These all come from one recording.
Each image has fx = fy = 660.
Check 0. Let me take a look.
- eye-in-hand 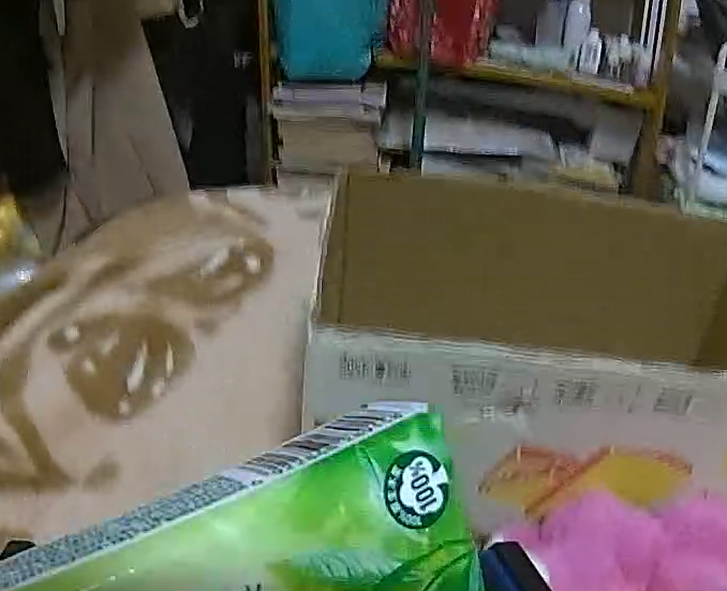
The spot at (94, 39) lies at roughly 96.4 cm from the camera.
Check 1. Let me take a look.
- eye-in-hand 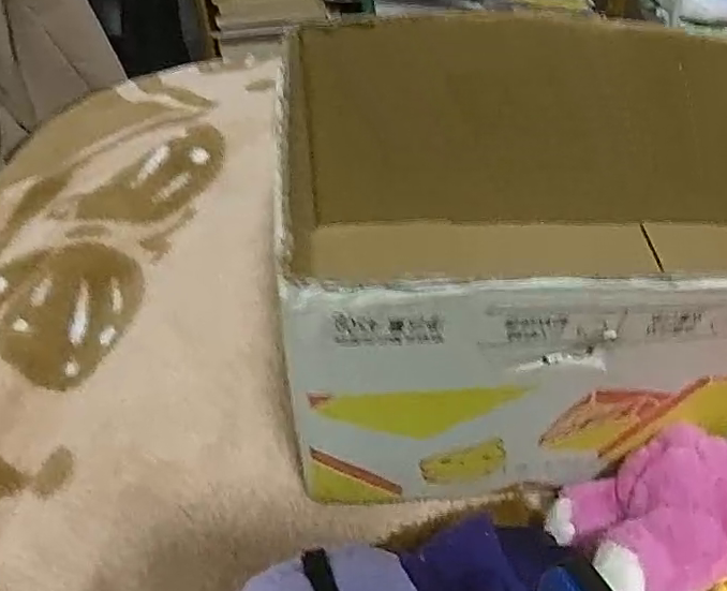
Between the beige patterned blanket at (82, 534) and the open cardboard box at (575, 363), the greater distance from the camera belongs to the beige patterned blanket.
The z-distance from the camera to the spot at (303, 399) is 17.3 cm.
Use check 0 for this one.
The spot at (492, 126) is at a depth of 116.4 cm.
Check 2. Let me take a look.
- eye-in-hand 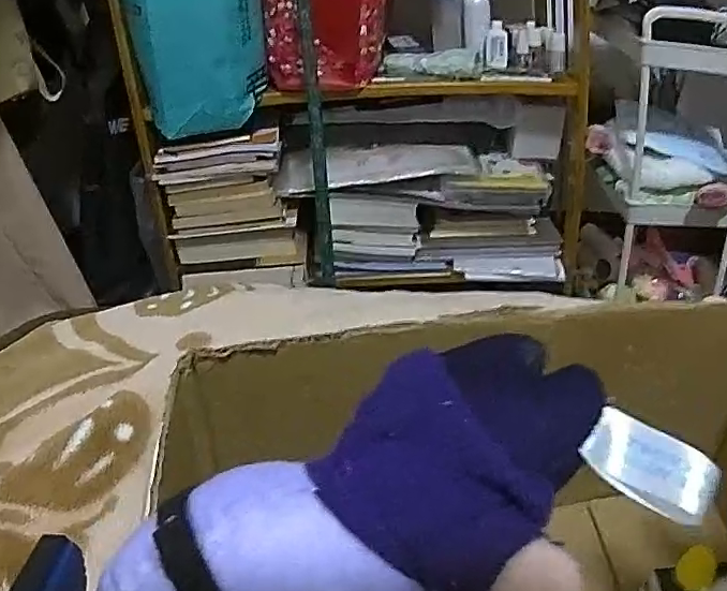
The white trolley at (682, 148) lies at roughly 90.9 cm from the camera.
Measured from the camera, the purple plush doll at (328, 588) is 8.2 cm away.
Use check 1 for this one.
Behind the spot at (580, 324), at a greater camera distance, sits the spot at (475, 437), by 3.9 cm.
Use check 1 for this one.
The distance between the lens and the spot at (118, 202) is 36.8 cm.
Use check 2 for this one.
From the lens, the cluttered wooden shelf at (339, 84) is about 94.6 cm away.
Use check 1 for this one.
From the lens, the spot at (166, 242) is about 33.8 cm away.
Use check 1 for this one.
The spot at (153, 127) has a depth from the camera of 44.1 cm.
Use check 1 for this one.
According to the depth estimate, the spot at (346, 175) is 29.3 cm from the camera.
